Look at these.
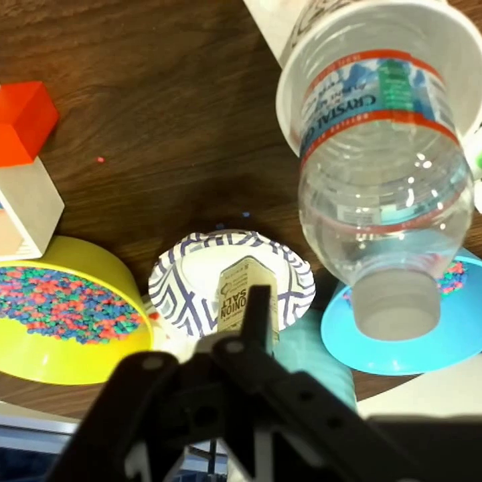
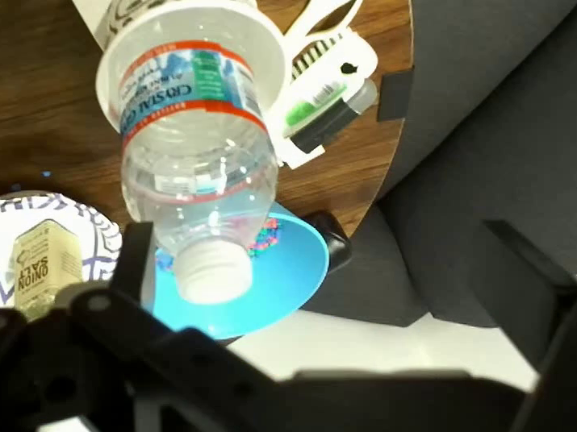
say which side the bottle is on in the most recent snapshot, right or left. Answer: left
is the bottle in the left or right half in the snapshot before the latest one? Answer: right
